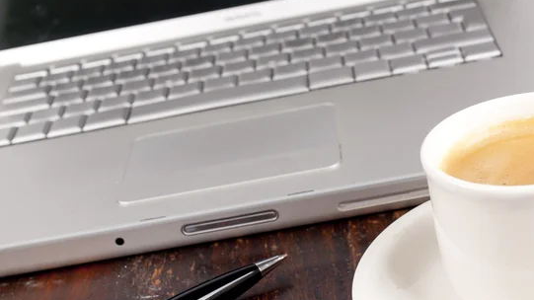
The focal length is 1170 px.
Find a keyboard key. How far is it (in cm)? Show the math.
Position in the image: (219, 99)
Opposite edges: (130, 116), (306, 83)
Span in the image = √((306 − 130)² + (116 − 83)²) = 179 px
Real span ≈ 9.1 cm
Distance from the camera = focal length × real span ÷ span in the image = 1170 × 9.1 ÷ 179 = 59.5 cm
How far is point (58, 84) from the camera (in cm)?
65.9
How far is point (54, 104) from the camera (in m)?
0.635
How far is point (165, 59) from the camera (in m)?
0.659
